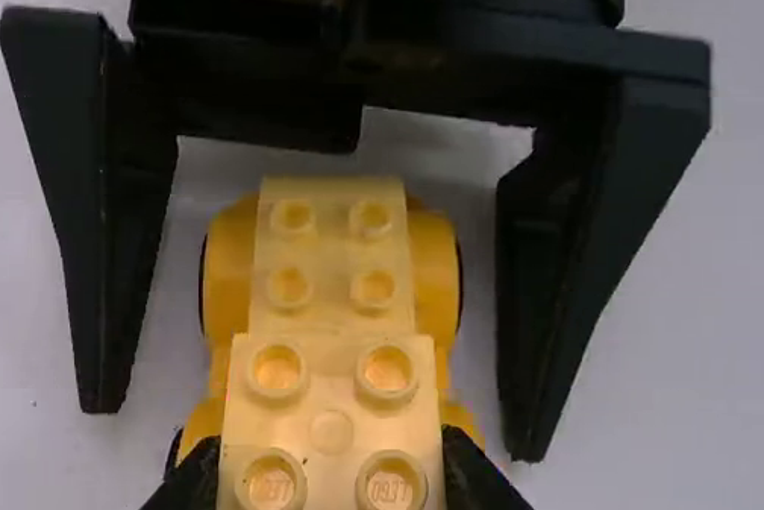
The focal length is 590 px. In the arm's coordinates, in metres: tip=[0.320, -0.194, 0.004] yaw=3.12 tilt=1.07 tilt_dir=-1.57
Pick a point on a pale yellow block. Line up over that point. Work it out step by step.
Pale yellow block: pixel (331, 433)
Going straight down, the gripper lands at: (331, 463)
Offset right in the image ≈ 0.001 m
Offset up in the image ≈ 0.001 m
Image right, in the arm's axes = (cos(yaw), sin(yaw)) = (cos(3.12), sin(3.12)) = (-1.000, 0.022)
Image up, in the arm's axes = (-sin(yaw), cos(yaw)) = (-0.022, -1.000)
Move = offset right × image right + offset up × image up = 0.001 × (-1.000, 0.022) + 0.001 × (-0.022, -1.000) = (-0.001, -0.001) m
New position = tip + move = (0.320, -0.194) + (-0.001, -0.001) = (0.319, -0.195) m
Distance to move = √((-0.001)² + (-0.001)²) = 0.001 m
Lined up before moving (within 0.02 m)? 0.001 < 0.02, so yes
